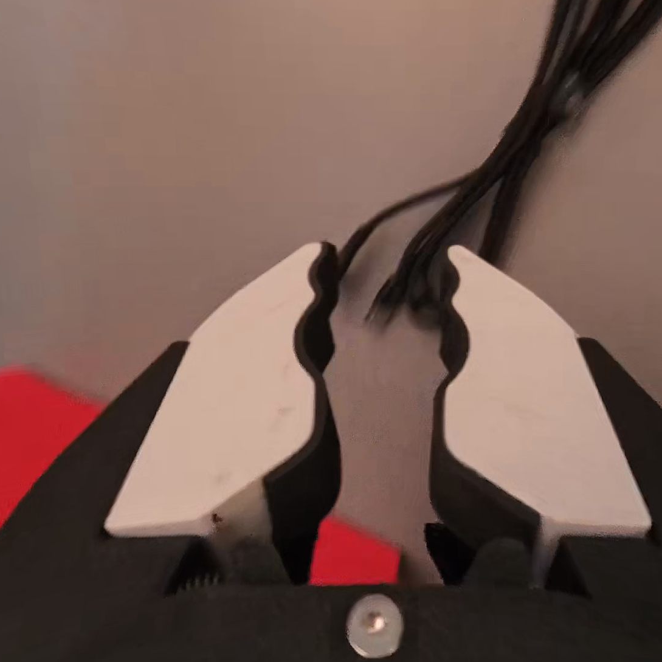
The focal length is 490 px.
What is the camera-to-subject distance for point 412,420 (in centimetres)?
25.3

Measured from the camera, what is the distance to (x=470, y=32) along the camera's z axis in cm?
18.4

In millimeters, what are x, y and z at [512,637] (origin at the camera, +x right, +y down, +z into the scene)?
(19, 30, 50)

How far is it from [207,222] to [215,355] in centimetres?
17.9

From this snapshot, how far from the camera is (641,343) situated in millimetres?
199

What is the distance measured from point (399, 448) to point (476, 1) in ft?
0.69

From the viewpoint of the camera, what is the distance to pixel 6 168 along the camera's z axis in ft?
0.96

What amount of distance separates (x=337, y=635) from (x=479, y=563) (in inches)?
0.73

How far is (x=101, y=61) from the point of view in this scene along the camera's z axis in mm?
249

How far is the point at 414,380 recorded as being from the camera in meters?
0.24

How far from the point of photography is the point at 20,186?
0.29m

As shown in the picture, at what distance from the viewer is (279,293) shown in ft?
0.35

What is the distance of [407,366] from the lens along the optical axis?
244 millimetres

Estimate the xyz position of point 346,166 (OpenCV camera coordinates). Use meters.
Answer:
(0.009, -0.077, 0.221)

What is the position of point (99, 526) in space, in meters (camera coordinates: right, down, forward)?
(-0.029, 0.024, 0.070)
